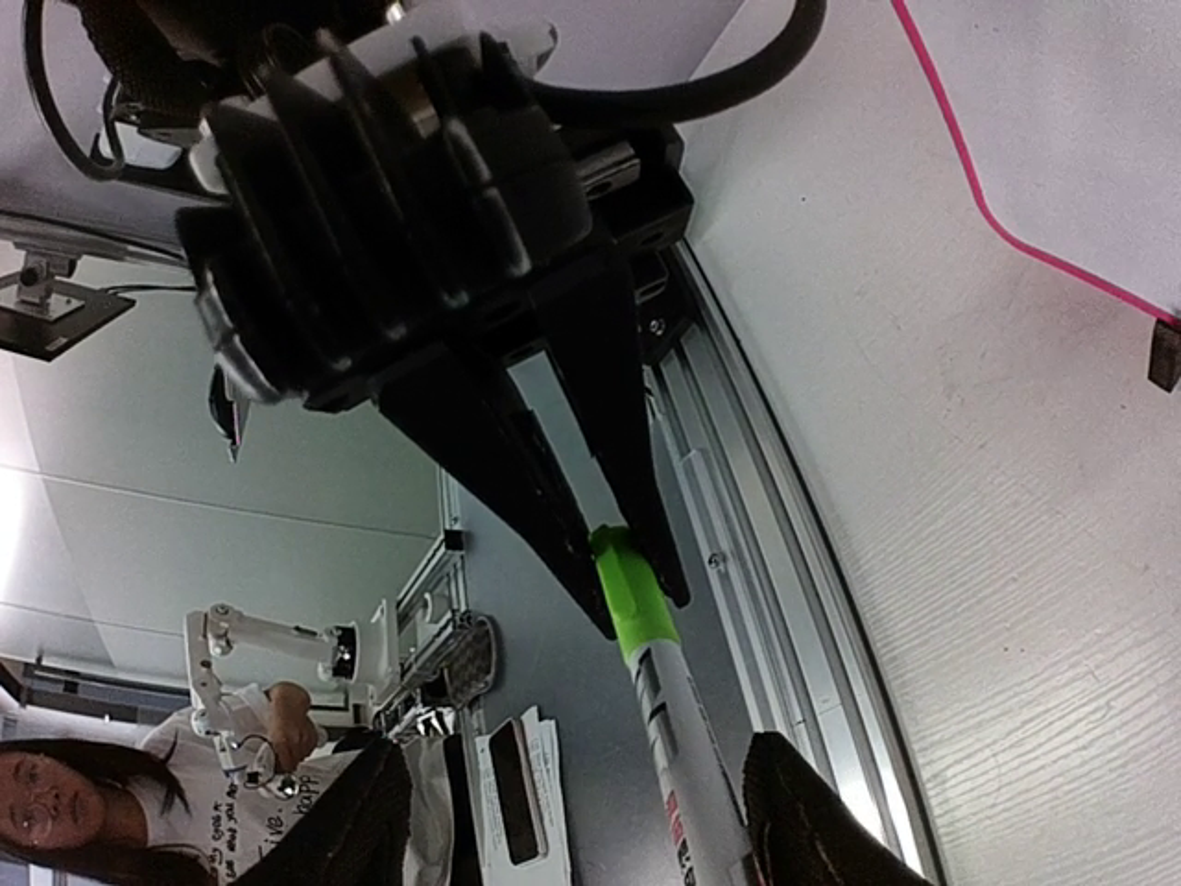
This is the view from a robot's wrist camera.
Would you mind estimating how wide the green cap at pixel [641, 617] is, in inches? 0.4 in
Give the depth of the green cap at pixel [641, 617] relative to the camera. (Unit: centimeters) 11.9 cm
